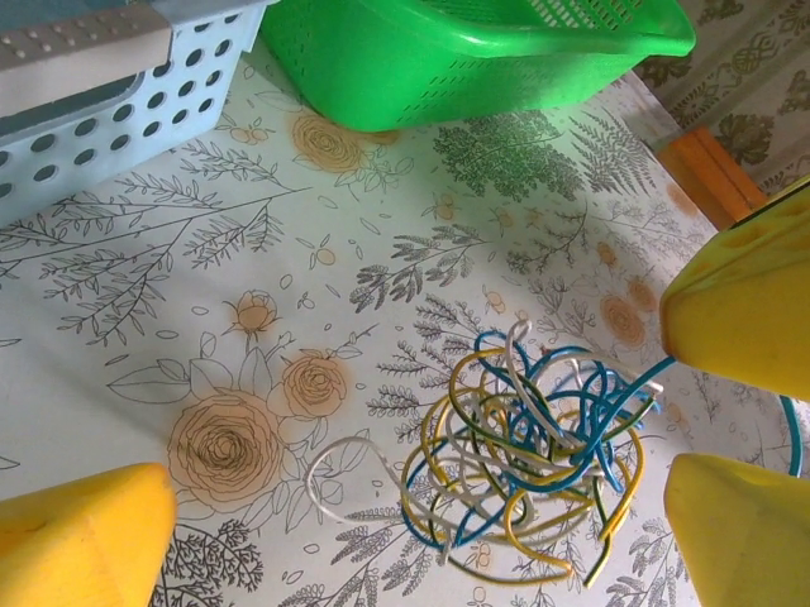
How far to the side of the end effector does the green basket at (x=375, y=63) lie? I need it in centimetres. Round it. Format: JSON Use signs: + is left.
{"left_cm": 2}

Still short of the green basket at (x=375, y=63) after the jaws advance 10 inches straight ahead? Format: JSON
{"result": false}

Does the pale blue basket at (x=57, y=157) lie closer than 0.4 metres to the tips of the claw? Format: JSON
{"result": true}

